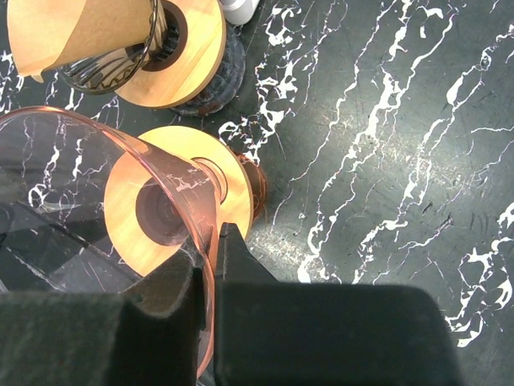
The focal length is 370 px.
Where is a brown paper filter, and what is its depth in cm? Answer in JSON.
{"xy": [76, 19], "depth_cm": 20.5}
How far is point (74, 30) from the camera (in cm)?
20.8
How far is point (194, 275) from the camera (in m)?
0.091
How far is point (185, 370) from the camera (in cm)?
6.5
